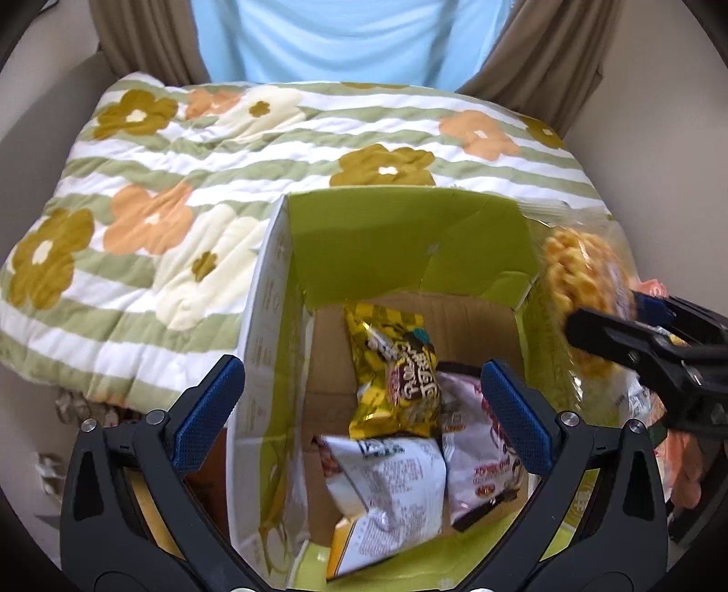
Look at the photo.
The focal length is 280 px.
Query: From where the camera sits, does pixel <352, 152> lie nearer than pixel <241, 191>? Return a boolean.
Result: False
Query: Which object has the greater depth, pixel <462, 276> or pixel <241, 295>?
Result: For pixel <462, 276> versus pixel <241, 295>, the deeper object is pixel <241, 295>.
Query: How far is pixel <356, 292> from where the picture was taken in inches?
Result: The z-distance from the camera to pixel <356, 292> is 10.7 inches.
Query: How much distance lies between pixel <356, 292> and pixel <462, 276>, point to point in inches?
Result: Pixel <356, 292> and pixel <462, 276> sit about 4.3 inches from each other.
